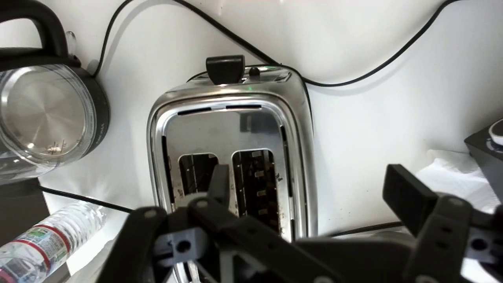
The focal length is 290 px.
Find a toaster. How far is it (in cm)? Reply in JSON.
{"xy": [231, 119], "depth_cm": 24.8}
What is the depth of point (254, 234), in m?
0.090
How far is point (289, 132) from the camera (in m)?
0.242
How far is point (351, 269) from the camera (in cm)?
8.4
